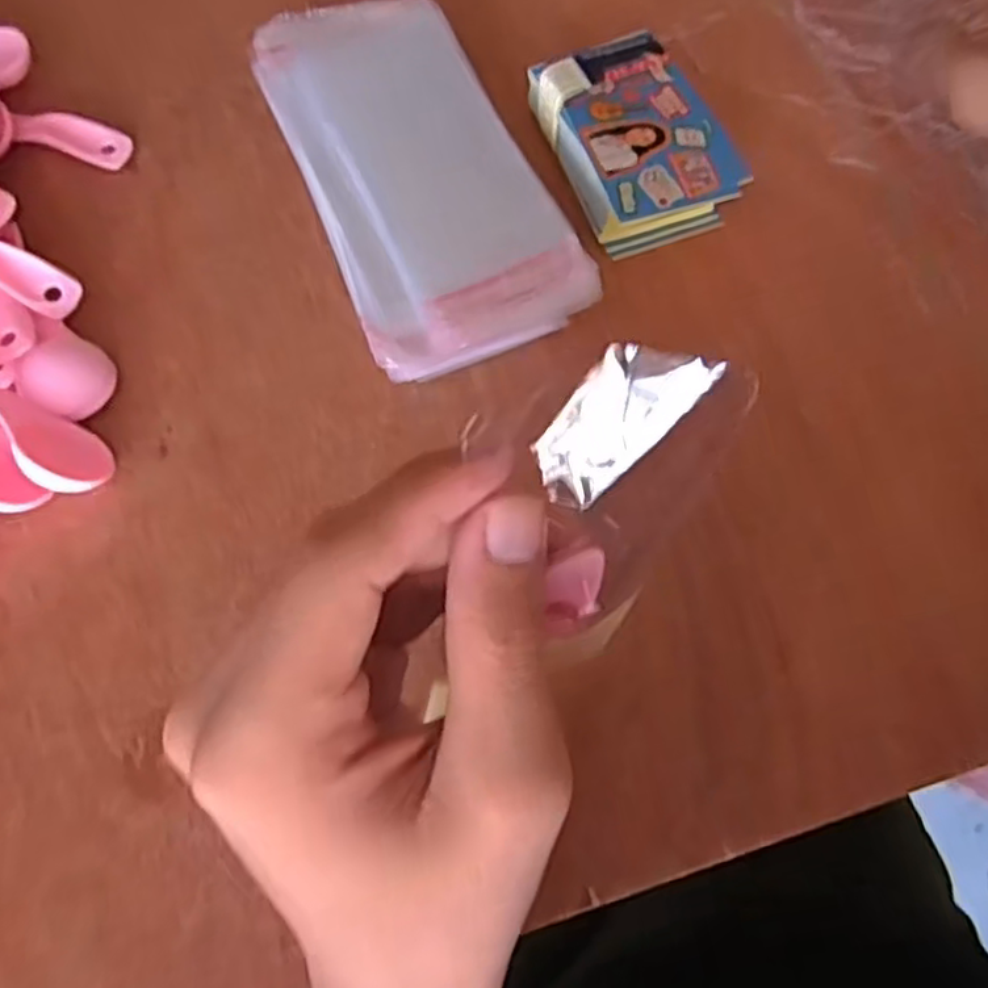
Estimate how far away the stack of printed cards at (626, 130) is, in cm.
39.2
